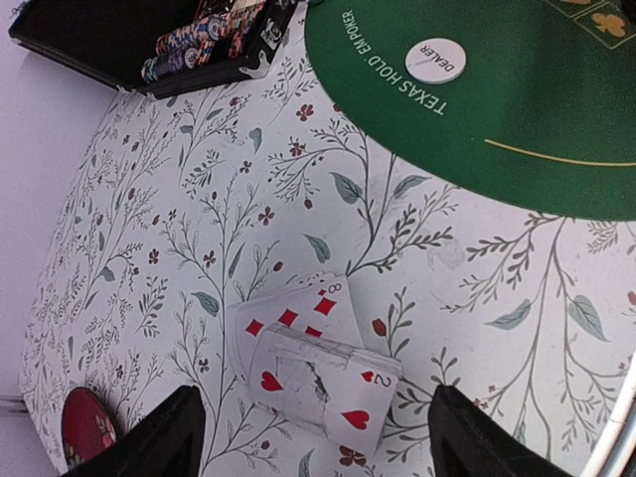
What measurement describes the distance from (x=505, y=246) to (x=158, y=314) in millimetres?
283

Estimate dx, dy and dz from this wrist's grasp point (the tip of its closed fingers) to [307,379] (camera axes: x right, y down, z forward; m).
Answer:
(-0.005, 0.028, 0.082)

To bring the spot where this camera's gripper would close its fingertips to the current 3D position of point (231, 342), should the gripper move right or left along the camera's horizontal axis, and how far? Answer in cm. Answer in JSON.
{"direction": "left", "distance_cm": 6.3}

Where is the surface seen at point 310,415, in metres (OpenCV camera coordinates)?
(-0.003, 0.104, 0.176)

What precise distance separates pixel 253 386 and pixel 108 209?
318 millimetres

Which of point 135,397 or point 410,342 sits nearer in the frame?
point 410,342

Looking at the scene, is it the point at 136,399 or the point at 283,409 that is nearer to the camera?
the point at 283,409

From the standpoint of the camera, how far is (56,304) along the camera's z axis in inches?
15.58

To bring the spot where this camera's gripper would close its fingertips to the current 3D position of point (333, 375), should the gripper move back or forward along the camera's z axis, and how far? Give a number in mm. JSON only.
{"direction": "forward", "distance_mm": 78}

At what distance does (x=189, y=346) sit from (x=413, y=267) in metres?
0.19

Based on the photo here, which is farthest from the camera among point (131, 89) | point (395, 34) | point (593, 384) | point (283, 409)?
point (131, 89)

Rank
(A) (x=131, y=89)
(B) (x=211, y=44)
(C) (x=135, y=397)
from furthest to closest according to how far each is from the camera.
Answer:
(A) (x=131, y=89) → (B) (x=211, y=44) → (C) (x=135, y=397)

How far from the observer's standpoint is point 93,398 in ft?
0.91

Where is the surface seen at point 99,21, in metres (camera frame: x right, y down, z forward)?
(-0.292, -0.288, 0.331)

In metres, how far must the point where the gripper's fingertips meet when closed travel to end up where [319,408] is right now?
0.09

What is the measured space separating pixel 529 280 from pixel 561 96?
0.13m

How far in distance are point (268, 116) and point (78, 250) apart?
33.5 centimetres

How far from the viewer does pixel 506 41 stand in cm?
20.3

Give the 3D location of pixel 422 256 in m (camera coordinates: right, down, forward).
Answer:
(0.064, 0.013, 0.195)

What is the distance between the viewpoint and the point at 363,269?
210 millimetres

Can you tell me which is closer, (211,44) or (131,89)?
(211,44)

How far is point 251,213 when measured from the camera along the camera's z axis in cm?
26.3

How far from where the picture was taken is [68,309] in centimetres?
37.3

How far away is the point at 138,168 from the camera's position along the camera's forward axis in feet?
1.20

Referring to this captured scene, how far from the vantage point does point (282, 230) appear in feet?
0.81

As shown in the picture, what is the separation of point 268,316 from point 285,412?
64mm

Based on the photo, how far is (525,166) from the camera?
0.585 feet
